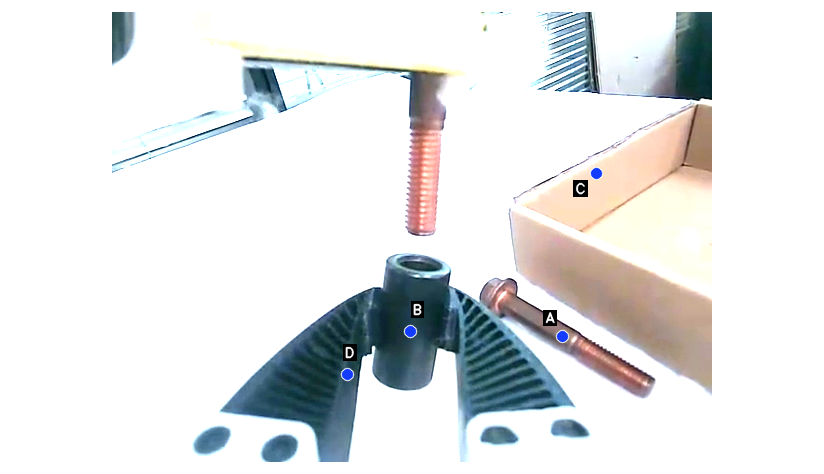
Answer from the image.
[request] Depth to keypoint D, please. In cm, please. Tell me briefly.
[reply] Relative to the camera, keypoint D sits at a depth of 9.5 cm.
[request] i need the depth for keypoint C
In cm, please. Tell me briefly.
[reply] Keypoint C appears at a camera distance of 23.4 cm.
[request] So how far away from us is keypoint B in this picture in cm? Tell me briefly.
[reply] From the viewpoint of this photo, keypoint B is 11.7 cm away.
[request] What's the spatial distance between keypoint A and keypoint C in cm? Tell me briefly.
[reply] Keypoint A and keypoint C are 10.8 cm apart.
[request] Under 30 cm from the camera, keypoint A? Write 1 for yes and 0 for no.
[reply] 1
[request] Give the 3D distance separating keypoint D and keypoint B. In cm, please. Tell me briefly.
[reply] Keypoint D and keypoint B sit about 2.6 cm from each other.
